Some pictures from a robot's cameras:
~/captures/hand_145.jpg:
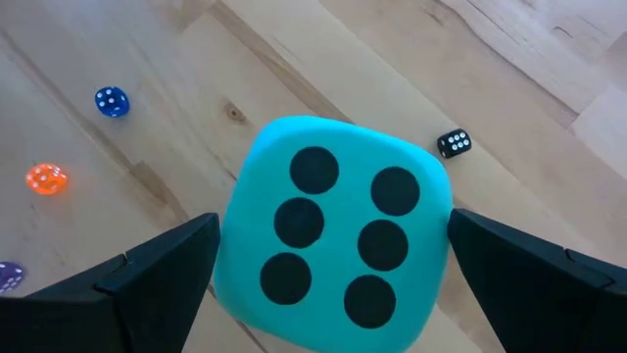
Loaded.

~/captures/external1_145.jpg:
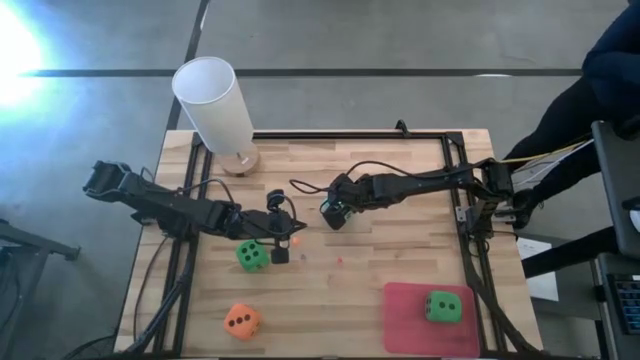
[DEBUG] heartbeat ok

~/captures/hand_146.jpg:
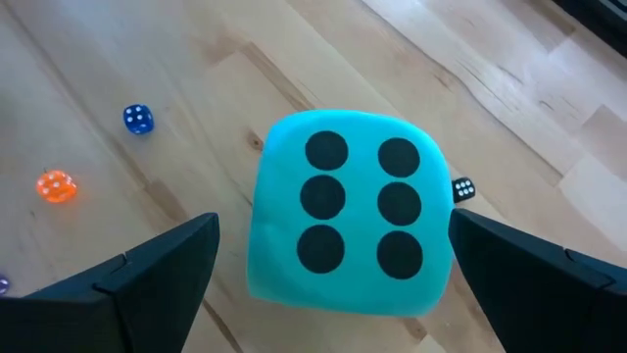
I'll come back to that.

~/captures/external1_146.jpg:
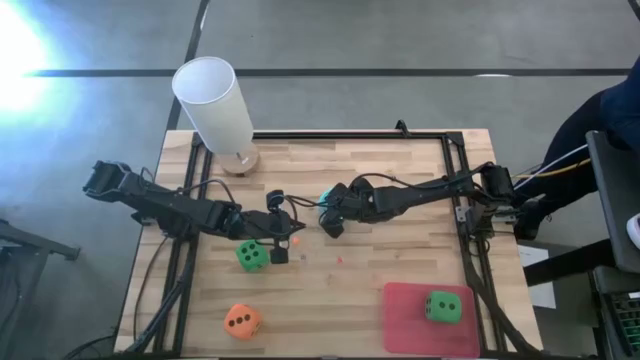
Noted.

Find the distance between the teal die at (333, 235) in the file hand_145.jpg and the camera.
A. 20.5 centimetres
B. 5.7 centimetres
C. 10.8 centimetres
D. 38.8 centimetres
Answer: C
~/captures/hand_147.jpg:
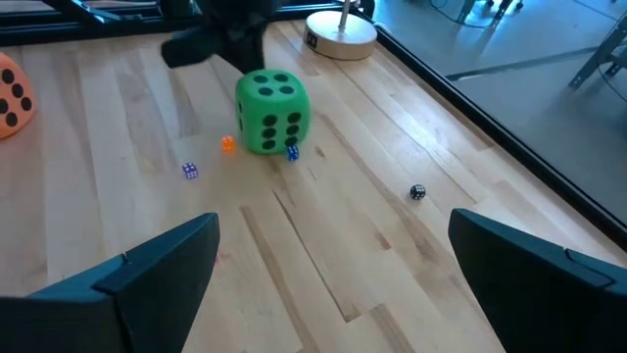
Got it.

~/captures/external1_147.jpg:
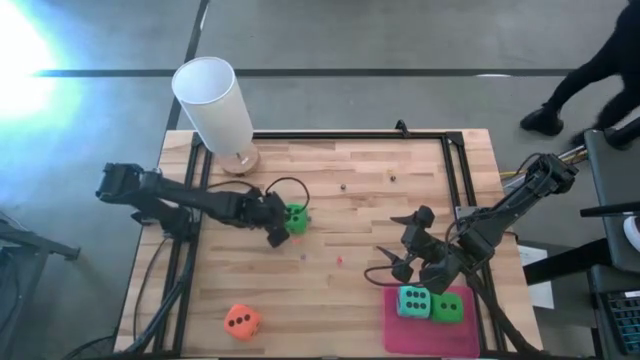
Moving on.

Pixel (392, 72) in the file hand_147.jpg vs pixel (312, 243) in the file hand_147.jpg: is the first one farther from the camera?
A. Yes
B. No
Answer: A
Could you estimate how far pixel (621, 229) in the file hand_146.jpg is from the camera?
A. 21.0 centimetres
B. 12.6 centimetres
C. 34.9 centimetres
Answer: A
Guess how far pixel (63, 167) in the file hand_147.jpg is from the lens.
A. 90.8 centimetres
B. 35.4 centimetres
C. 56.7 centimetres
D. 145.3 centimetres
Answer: B
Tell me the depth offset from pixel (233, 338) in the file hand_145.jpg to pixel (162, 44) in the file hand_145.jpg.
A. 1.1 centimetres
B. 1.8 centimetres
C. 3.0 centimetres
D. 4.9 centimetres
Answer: C
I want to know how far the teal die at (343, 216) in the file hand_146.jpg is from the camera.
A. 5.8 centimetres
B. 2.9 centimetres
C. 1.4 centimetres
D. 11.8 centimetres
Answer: D
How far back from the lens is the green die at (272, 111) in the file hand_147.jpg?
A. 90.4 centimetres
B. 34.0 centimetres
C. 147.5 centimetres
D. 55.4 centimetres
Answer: B
